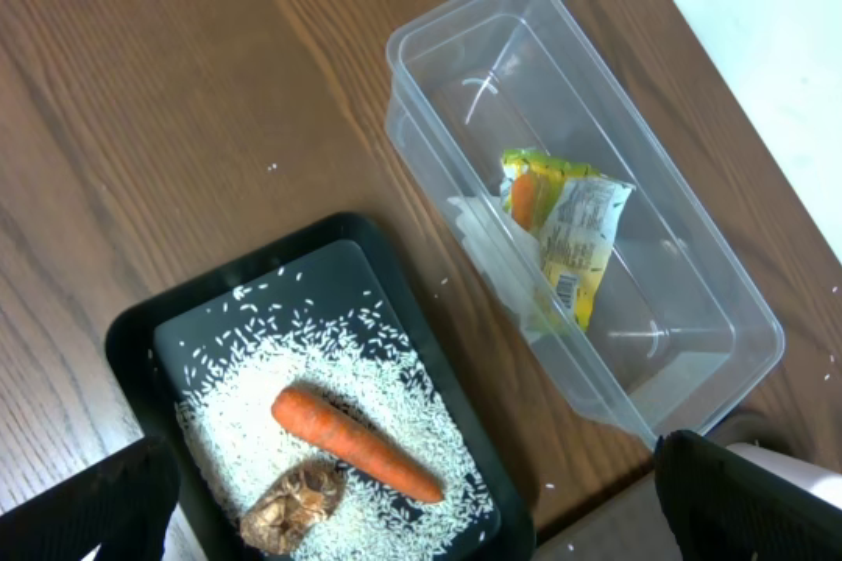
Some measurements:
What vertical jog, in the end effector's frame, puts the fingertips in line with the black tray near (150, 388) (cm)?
Move 13.9 centimetres down.
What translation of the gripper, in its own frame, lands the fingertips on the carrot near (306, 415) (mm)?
The gripper should go 73 millimetres to the left, 153 millimetres down and 188 millimetres forward.
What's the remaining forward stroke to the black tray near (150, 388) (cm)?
That'd be 19.8 centimetres.
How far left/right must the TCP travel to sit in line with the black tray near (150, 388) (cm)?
Looks like 17.8 centimetres to the left.
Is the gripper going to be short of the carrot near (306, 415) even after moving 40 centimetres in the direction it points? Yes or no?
No
